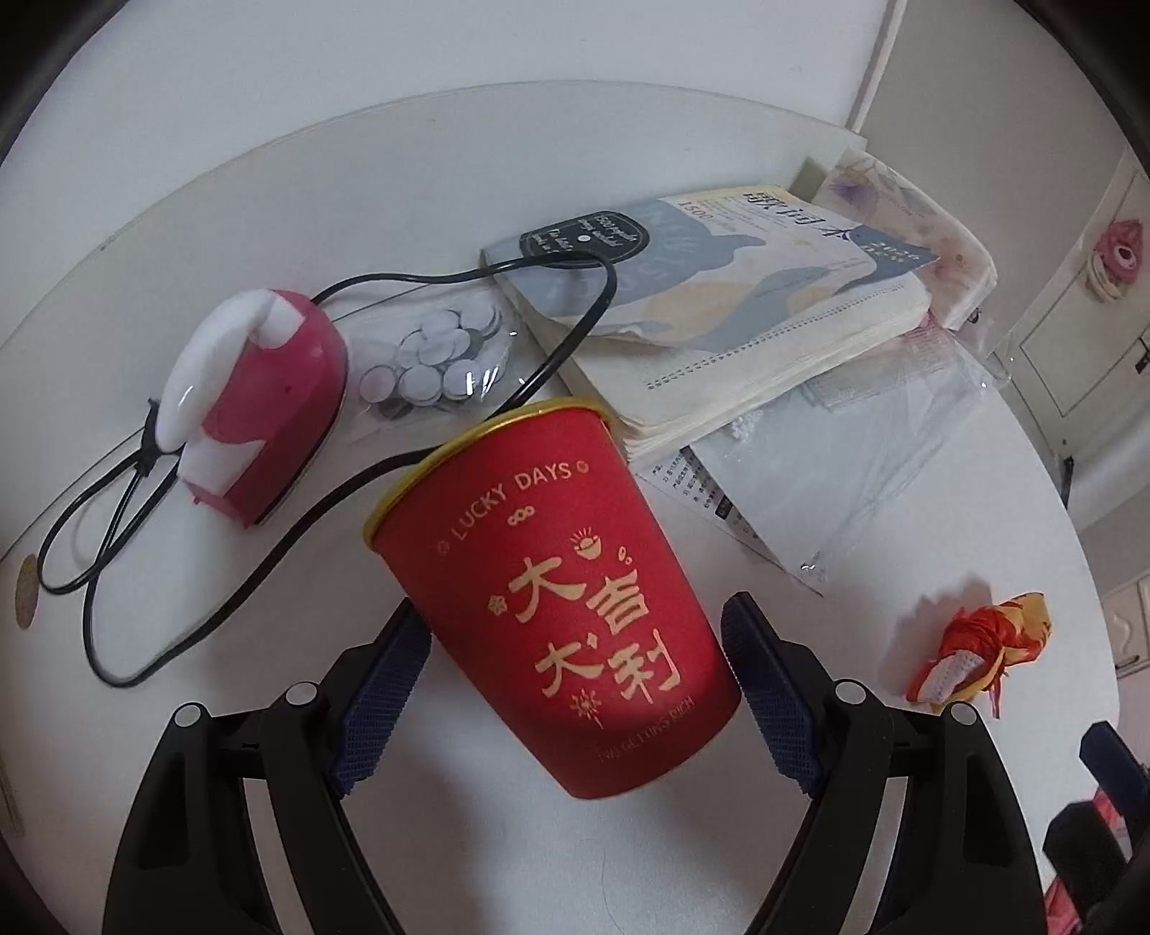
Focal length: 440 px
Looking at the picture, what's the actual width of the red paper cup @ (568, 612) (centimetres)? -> The red paper cup @ (568, 612): about 5.5 centimetres.
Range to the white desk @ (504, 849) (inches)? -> Looks like 4.0 inches.
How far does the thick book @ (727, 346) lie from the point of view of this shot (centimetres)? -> It's 13.3 centimetres away.
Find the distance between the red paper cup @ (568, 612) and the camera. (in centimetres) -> It's about 8.1 centimetres away.
